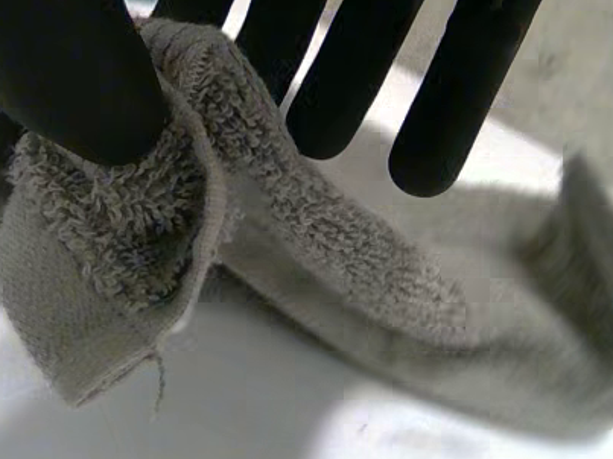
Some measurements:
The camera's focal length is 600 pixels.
camera-to-point at (575, 88) distance (centimeters): 61.5
the point at (422, 17) z-depth (centimeters): 64.0
the point at (499, 140) distance to camera (centimeters): 60.2
the point at (434, 34) camera range (centimeters): 64.4
the point at (606, 99) depth (from camera) (centimeters): 61.0
the point at (568, 84) z-depth (centimeters): 61.6
3D dist the point at (422, 17) to the point at (568, 84) (centimeters): 16.1
